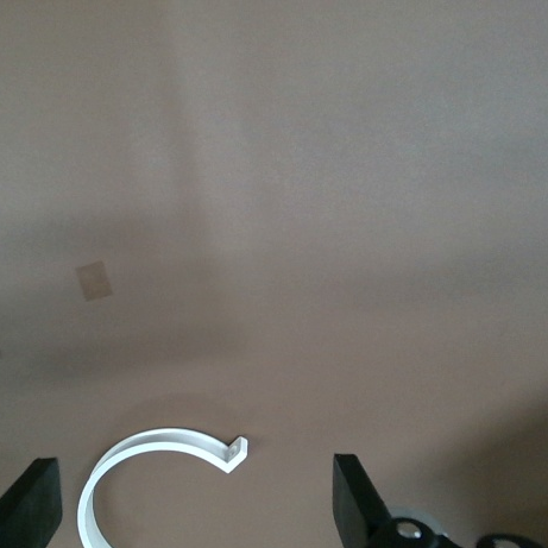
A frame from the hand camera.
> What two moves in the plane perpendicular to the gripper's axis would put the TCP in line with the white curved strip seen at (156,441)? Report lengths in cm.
left by 5.3 centimetres, down by 9.1 centimetres
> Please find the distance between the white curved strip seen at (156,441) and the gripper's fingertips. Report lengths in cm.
25.4 centimetres
